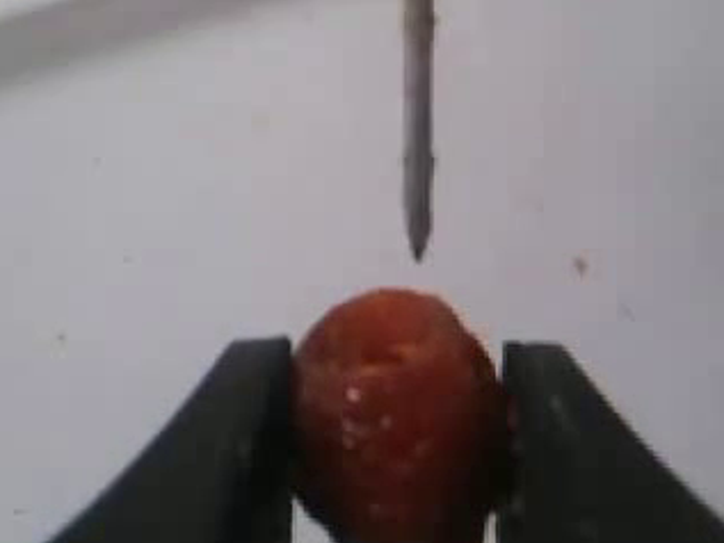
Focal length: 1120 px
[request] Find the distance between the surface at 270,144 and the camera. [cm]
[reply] 24.2
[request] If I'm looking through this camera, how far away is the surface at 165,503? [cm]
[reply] 8.6
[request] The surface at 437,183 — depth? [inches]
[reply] 9.3
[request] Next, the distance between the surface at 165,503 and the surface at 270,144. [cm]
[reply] 16.1
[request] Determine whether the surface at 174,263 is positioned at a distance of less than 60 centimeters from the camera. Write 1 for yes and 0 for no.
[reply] 1
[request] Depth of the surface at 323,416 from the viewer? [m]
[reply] 0.106
